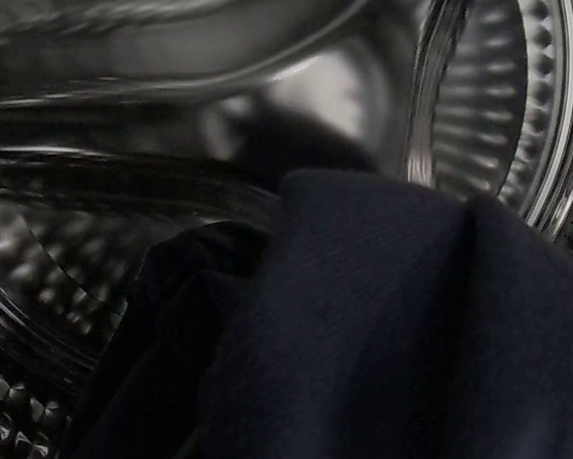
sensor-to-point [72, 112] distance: 15 cm
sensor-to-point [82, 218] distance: 19 cm
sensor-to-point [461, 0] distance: 16 cm
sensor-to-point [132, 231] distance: 20 cm
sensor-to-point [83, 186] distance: 18 cm
